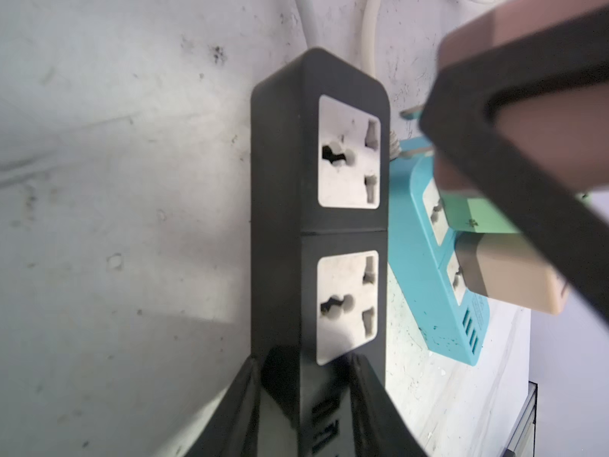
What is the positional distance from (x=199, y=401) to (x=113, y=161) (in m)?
0.080

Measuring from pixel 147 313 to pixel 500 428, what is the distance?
49.8 cm

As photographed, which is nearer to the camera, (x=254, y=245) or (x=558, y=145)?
(x=558, y=145)

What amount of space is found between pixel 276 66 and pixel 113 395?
0.122 m

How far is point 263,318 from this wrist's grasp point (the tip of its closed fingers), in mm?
24

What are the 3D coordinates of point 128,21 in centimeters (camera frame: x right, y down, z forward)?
(-5.1, -5.7, 7.5)

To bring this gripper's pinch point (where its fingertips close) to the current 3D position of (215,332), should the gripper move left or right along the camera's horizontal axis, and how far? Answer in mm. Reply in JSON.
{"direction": "left", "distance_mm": 33}

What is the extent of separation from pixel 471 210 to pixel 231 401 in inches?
5.24

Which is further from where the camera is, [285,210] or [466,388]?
[466,388]

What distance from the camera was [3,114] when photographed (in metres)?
0.061

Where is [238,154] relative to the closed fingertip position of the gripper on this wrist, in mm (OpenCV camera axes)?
(-25, -76, 3)

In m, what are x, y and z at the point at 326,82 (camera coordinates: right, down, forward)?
(0.007, -0.045, 0.084)

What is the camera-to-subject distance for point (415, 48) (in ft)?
0.575

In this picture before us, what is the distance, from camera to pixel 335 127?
8.7 centimetres

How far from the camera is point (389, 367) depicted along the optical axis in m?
0.172

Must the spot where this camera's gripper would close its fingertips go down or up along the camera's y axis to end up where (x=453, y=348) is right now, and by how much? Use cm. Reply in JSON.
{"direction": "down", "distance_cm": 3.1}

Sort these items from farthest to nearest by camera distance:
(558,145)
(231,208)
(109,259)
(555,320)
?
(555,320), (231,208), (109,259), (558,145)

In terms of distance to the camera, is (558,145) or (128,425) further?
(128,425)

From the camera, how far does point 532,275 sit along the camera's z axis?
0.129m

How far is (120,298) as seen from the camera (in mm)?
77

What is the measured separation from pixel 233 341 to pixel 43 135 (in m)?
0.082

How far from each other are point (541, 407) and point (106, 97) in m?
0.829

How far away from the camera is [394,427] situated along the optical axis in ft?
0.210

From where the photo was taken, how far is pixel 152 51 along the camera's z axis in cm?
7.9

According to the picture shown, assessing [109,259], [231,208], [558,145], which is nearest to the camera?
[558,145]

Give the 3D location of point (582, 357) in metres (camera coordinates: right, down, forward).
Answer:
(0.530, 0.230, 0.488)

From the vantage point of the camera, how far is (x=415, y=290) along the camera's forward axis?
16.8 centimetres
